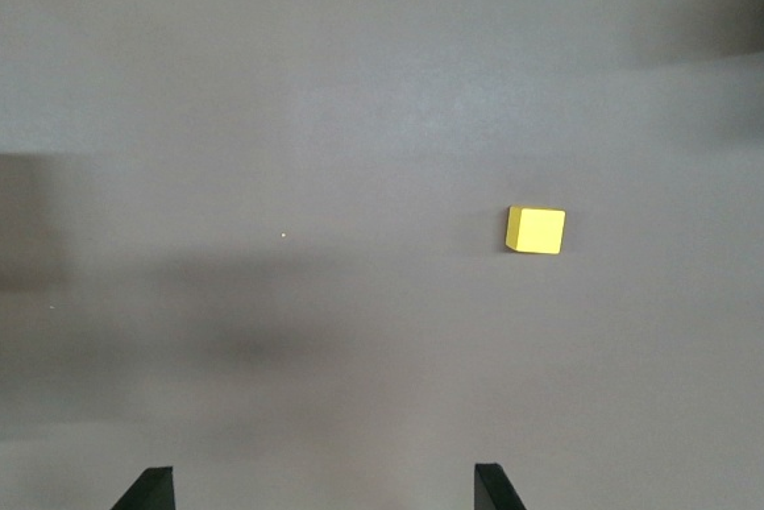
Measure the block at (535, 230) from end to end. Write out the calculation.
True size ≈ 6.3 cm
Opposite edges: (507, 228), (563, 232)
Apparent size = sqrt((563 - 507)^2 + (232 - 228)^2) = 56 px
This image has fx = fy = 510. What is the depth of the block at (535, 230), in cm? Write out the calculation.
Distance = focal length * true size / apparent size = 510 * 6.3 / 56 = 57.4 cm
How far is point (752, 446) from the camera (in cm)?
68.0
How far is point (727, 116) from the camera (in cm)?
58.4
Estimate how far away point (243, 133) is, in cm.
59.8
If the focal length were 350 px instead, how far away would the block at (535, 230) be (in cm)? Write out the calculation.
Distance = focal length * true size / apparent size = 350 * 6.3 / 56 = 39.4 cm
